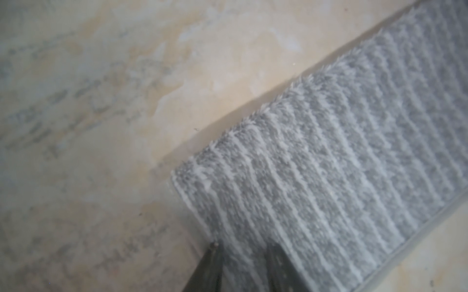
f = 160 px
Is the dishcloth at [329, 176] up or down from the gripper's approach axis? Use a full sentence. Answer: For pointing at the dishcloth at [329, 176], the required vertical shift in the end effector's frame is up.
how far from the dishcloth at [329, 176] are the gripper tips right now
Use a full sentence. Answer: The dishcloth at [329, 176] lies roughly 65 mm from the fingertips.
